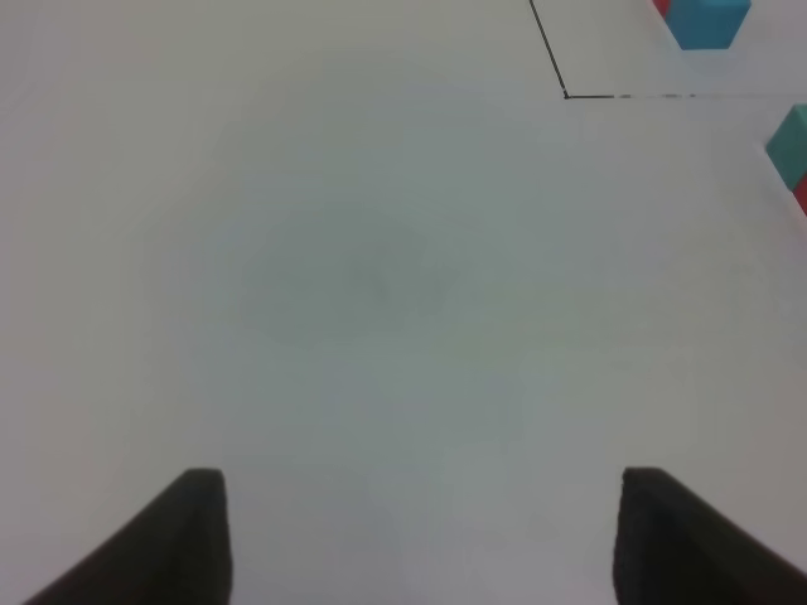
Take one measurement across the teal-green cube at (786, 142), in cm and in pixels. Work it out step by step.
True size ≈ 4.3 cm
Opposite edges: (786, 117), (786, 184)
Size in the image = 184 − 117 = 67 px
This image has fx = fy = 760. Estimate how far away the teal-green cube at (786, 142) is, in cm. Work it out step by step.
Depth = focal length × true size / size in the image = 760 × 4.3 / 67 = 48.8 cm
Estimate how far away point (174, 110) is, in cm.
49.6
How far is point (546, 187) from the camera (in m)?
0.489
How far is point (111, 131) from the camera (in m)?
0.479
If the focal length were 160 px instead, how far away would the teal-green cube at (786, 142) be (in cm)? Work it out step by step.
Depth = focal length × true size / size in the image = 160 × 4.3 / 67 = 10.3 cm
